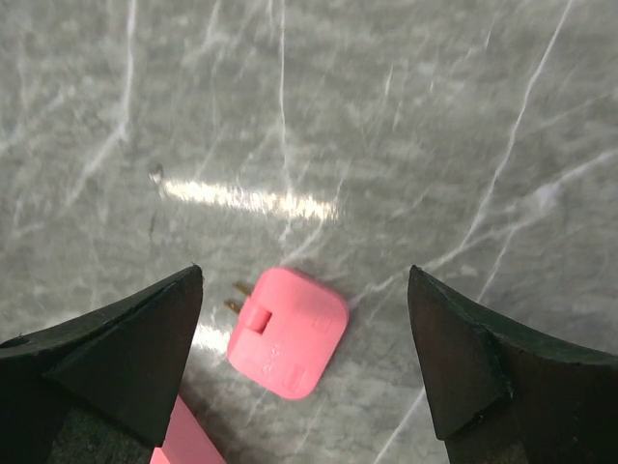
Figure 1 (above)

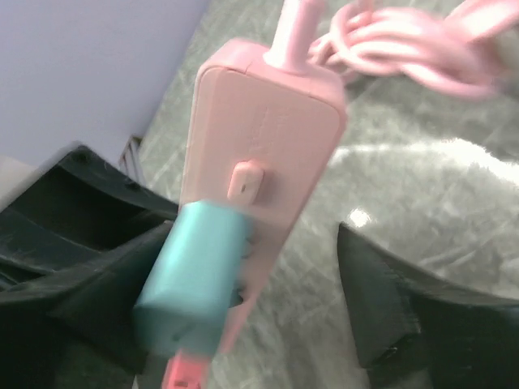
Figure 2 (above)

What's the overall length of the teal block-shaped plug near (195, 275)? Looks like 54 mm.
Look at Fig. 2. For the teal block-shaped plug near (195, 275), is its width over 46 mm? nope
